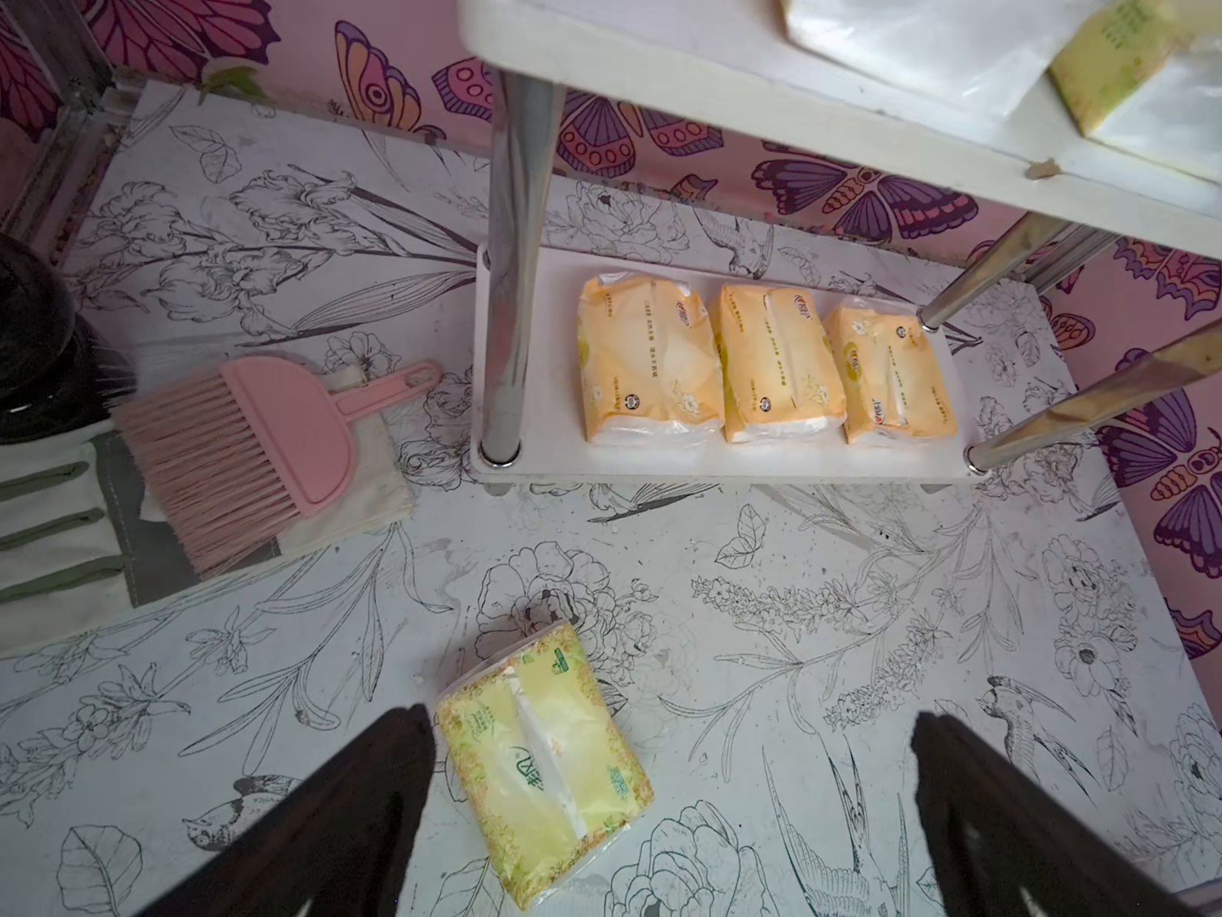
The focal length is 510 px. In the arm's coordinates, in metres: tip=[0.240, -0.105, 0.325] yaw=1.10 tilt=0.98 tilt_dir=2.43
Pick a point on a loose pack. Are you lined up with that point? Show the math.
Loose pack: pixel (544, 755)
Where the gripper would land, going straight down: (532, 731)
Offset right in the picture ≈ 0.009 m
Offset up in the picture ≈ -0.012 m
Picture right, in the arm's axes = (cos(yaw), sin(yaw)) = (cos(1.10), sin(1.10)) = (0.454, 0.891)
Picture up, in the arm's axes = (-sin(yaw), cos(yaw)) = (-0.891, 0.454)
Move = offset right * picture right + offset up * picture up = 0.009 * (0.454, 0.891) + (-0.012) * (-0.891, 0.454) = (0.015, 0.003) m
New position = tip + move = (0.240, -0.105) + (0.015, 0.003) = (0.255, -0.102) m
Length of the move = sqrt(0.015^2 + 0.003^2) = 0.015 m
Lined up (within 0.02 m)? 0.015 < 0.02, so yes
